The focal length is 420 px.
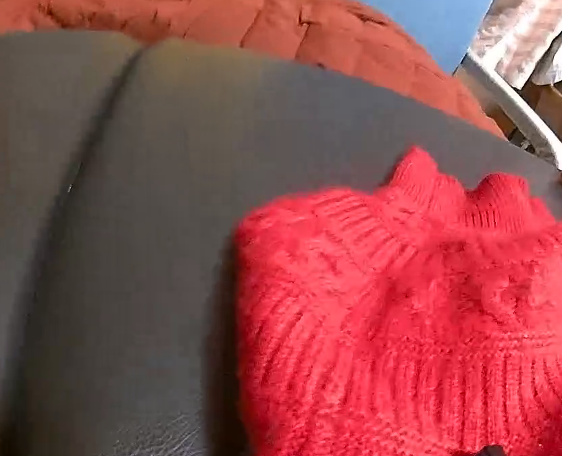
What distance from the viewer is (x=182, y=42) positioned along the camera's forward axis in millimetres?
336

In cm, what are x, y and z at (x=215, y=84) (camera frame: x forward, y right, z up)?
(29.2, -5.1, 10.6)

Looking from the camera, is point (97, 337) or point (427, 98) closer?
point (97, 337)

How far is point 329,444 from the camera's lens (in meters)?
0.098

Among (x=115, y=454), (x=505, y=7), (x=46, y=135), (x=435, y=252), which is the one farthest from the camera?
(x=505, y=7)

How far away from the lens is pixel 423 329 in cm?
12.9

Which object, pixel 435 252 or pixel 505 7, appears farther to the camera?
pixel 505 7

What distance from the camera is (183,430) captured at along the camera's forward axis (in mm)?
121

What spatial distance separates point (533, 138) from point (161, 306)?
2.362ft

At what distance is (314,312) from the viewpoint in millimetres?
135

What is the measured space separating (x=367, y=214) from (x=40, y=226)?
0.151m

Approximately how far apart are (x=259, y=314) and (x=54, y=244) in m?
0.097

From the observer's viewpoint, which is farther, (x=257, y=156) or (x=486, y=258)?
(x=257, y=156)

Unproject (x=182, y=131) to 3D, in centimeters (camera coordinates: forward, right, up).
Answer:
(23.8, -5.9, 5.8)

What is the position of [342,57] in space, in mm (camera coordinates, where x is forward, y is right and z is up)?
(477, 63, 212)

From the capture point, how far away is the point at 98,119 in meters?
0.228

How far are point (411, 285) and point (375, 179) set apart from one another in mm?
124

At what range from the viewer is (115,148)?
0.212m

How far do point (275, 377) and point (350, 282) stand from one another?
52 mm

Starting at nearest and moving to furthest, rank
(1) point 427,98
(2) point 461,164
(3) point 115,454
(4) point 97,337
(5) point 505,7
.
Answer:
(3) point 115,454
(4) point 97,337
(2) point 461,164
(1) point 427,98
(5) point 505,7

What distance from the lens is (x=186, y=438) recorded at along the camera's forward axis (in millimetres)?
119

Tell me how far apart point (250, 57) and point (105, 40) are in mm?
130

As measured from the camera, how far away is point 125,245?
0.169 m
